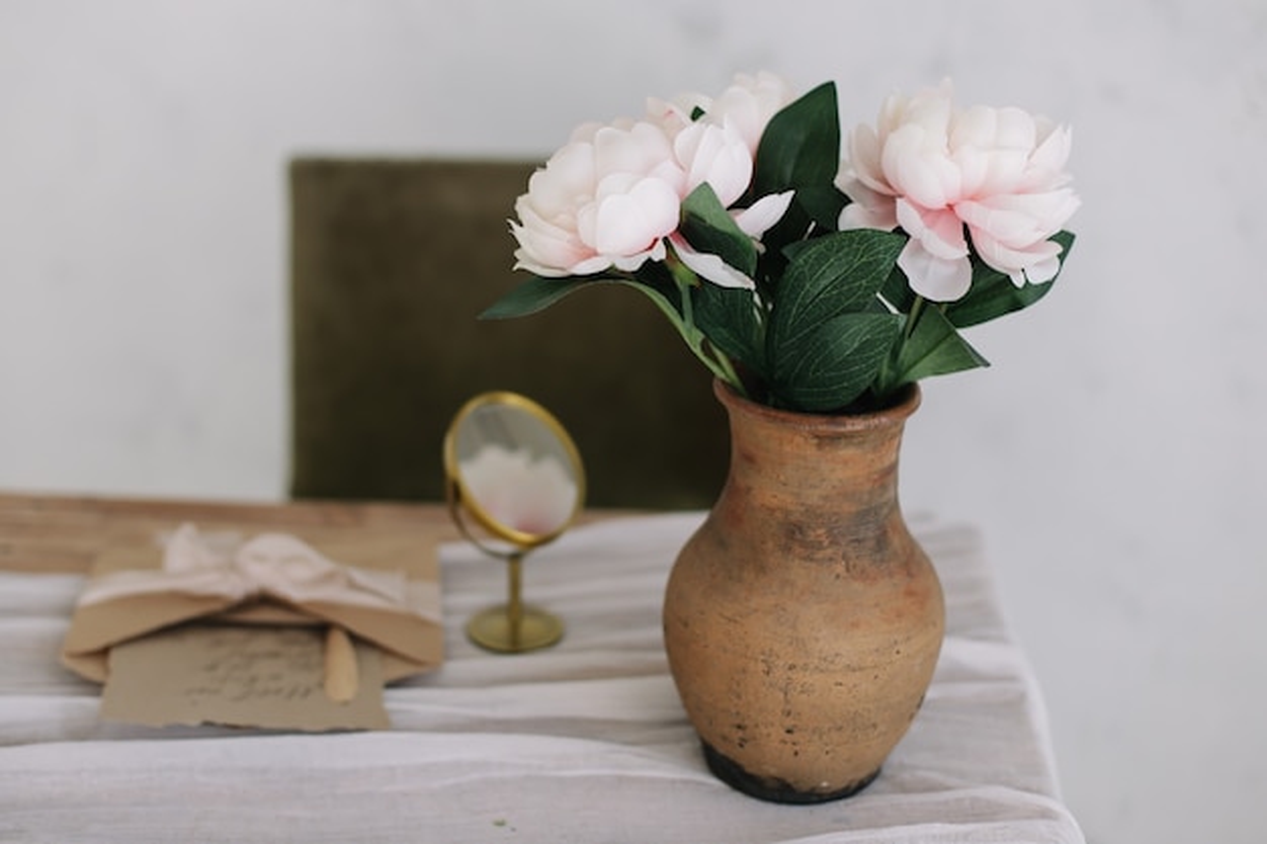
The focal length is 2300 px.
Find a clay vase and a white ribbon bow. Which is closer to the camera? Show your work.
Clay vase: pixel (802, 606), depth ≈ 117.7 cm
White ribbon bow: pixel (258, 577), depth ≈ 137.0 cm
Comparison: 117.7 < 137.0
Closer: clay vase
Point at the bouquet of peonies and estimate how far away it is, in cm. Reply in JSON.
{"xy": [806, 231], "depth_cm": 118.7}
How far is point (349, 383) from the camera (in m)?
1.746
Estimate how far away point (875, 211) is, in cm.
114.9
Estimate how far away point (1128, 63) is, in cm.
177.2
